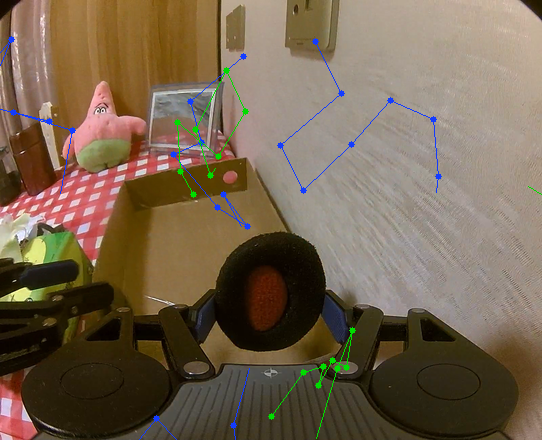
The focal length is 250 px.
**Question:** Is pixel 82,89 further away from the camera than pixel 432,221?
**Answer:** Yes

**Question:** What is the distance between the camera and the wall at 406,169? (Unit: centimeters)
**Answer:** About 11.1 centimetres

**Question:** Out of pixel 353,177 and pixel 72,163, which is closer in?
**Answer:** Pixel 353,177

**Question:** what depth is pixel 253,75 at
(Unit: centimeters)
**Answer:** About 32.4 centimetres

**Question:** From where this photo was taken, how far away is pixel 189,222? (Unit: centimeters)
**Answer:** About 37.8 centimetres

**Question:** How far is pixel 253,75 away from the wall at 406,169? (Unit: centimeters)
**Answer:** About 31.1 centimetres

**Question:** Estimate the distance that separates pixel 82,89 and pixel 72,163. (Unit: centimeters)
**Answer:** About 22.8 centimetres

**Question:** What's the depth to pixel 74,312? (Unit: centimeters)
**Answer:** About 10.8 centimetres

